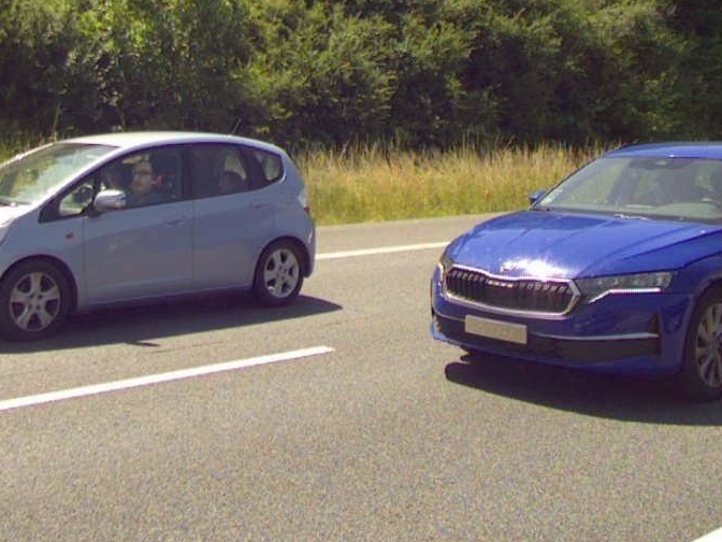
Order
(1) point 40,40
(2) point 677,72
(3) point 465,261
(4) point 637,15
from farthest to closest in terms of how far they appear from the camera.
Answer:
(2) point 677,72 → (4) point 637,15 → (1) point 40,40 → (3) point 465,261

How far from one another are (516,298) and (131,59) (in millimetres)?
15828

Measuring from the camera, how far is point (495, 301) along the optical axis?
259 inches

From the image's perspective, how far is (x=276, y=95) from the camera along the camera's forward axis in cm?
2234

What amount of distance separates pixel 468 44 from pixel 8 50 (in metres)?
11.5

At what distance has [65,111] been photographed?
20.6 meters

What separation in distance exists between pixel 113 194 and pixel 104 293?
75 centimetres

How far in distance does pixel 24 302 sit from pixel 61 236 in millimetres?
539

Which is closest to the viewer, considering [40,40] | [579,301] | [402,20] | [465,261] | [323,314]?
[579,301]

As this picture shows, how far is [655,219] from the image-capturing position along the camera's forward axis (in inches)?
268

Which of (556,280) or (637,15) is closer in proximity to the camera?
(556,280)

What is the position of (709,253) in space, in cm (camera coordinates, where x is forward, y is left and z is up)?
(649, -197, 12)

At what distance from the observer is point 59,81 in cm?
1993

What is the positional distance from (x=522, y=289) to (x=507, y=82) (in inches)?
886

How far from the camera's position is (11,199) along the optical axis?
795 cm

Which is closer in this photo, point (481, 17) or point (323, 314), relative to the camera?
point (323, 314)

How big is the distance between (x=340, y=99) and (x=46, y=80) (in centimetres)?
663

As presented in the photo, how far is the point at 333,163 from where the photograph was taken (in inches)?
762

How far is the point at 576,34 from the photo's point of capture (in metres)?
30.6

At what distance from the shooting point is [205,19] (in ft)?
63.5

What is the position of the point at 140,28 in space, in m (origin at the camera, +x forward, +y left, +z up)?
(19.35, 4.12, 4.34)

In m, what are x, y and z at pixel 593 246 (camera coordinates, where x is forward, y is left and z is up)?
(6.50, -1.33, 0.15)

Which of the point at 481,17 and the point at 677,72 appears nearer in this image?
the point at 481,17
